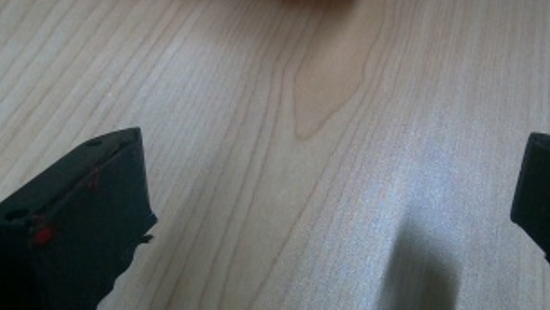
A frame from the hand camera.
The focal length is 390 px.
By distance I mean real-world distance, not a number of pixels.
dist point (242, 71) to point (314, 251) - 2.5 in.
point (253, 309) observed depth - 4.0 in.
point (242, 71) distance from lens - 5.1 in.
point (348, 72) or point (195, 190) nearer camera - Point (195, 190).
